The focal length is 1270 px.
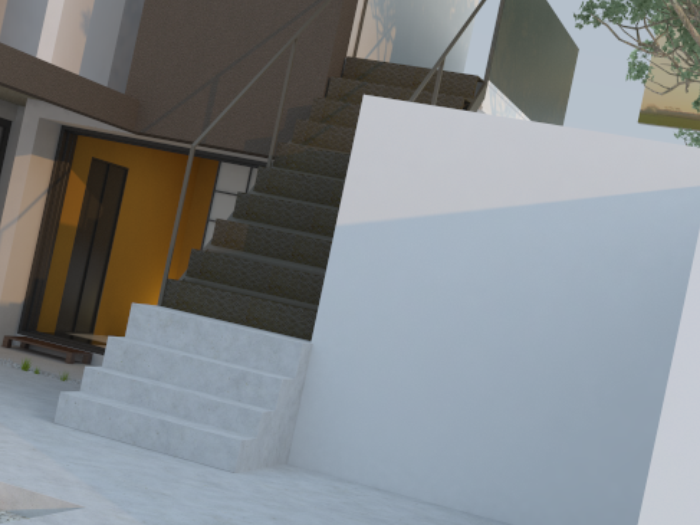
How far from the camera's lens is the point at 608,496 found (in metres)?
6.91

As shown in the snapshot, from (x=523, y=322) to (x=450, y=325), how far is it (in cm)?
43

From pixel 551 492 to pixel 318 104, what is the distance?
3.93 metres

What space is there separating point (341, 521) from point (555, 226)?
2.14 metres

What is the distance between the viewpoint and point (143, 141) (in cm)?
1124

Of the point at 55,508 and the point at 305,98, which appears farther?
the point at 305,98

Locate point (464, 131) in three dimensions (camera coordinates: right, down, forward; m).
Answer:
(0.67, -0.76, 7.35)

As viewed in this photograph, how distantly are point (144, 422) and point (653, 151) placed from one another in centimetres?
318

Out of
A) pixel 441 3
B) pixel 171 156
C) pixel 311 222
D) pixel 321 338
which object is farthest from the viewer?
pixel 171 156

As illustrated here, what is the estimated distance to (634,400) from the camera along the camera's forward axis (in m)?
6.90

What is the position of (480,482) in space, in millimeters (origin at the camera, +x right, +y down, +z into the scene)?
(739, 1241, 7149)

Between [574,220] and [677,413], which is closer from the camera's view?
[677,413]

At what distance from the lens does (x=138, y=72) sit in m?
10.5

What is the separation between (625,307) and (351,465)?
6.01ft

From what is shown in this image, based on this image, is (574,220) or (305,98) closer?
(574,220)

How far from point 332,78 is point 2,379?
11.3 ft

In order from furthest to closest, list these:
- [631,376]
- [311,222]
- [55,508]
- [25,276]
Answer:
[25,276] > [311,222] > [631,376] > [55,508]

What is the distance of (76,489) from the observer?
556cm

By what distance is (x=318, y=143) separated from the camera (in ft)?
31.0

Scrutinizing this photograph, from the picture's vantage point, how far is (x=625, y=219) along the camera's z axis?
700 centimetres

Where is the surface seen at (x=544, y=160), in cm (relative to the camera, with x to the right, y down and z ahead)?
(110, -58, 718)

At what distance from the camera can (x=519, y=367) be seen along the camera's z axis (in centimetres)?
713

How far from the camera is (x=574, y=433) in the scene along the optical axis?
7.00 m
